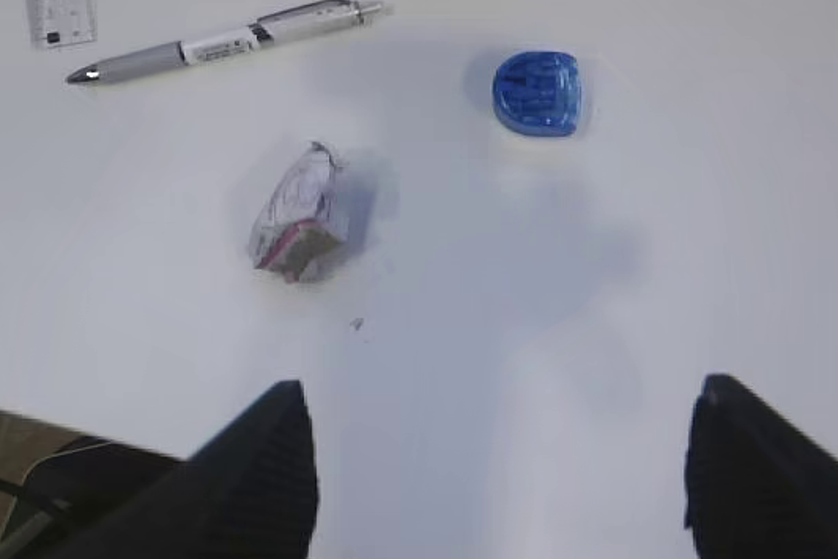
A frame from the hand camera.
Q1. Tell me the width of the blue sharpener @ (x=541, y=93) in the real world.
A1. ~40 millimetres

